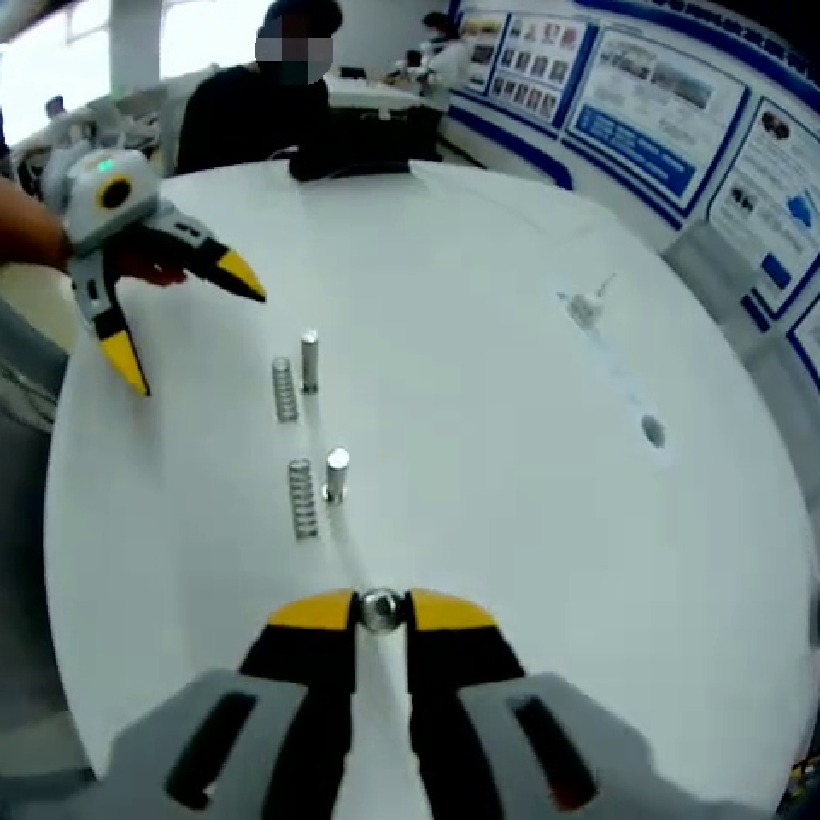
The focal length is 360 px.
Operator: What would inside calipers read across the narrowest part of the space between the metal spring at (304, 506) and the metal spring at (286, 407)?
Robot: around 3.5 cm
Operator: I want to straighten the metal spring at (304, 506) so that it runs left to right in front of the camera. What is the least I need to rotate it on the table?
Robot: around 77°
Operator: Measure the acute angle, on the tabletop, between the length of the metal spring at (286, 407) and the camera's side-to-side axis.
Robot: around 72°
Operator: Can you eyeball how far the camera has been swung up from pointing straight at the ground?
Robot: around 35°
